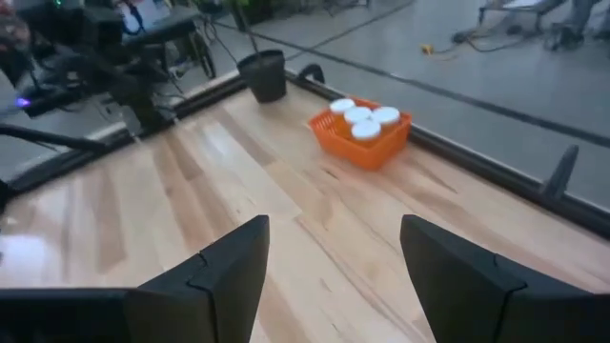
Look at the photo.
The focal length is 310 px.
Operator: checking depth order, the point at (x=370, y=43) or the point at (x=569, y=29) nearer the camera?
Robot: the point at (x=569, y=29)
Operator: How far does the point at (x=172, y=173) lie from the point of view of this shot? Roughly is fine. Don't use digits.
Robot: sixty-four centimetres
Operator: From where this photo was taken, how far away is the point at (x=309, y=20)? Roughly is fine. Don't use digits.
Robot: four hundred twenty-five centimetres
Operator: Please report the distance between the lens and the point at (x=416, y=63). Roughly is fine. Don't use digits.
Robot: two hundred sixty-two centimetres
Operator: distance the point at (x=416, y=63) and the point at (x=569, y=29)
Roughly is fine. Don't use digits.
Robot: one hundred eleven centimetres
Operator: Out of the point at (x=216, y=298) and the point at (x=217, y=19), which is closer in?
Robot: the point at (x=216, y=298)
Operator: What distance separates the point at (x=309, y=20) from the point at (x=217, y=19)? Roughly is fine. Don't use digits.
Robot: one hundred seventy-six centimetres
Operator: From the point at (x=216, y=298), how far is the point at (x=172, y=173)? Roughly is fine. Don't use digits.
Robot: sixty-three centimetres
